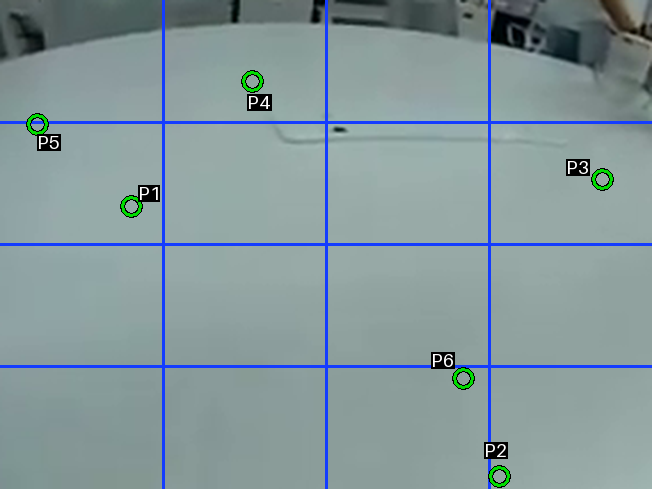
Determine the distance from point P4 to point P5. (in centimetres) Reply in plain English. Around 21.9 centimetres.
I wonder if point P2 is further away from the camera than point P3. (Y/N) N
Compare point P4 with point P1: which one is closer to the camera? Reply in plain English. Point P1, I think.
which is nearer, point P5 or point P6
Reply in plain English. That would be point P6.
